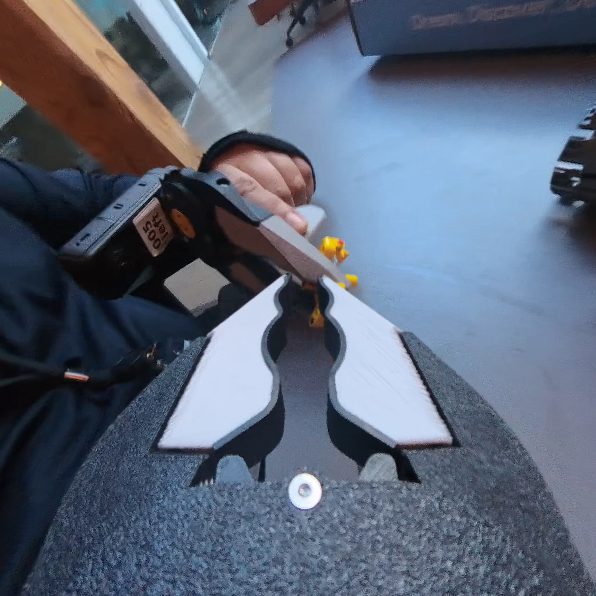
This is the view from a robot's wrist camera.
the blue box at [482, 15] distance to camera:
238 millimeters
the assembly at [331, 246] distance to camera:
190 millimeters
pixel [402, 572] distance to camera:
40 millimeters
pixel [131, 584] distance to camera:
40 millimeters
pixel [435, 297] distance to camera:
178 millimeters
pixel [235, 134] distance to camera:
231 millimeters
